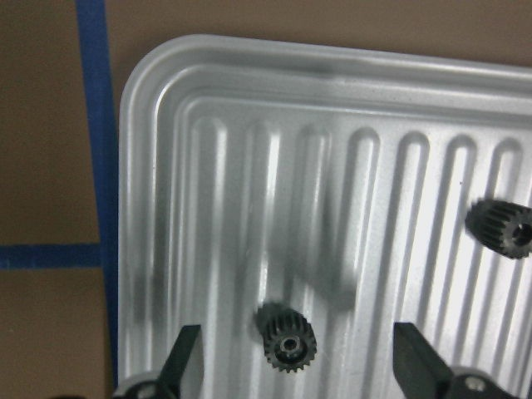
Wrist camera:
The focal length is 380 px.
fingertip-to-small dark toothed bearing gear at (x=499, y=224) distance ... 0.094 m
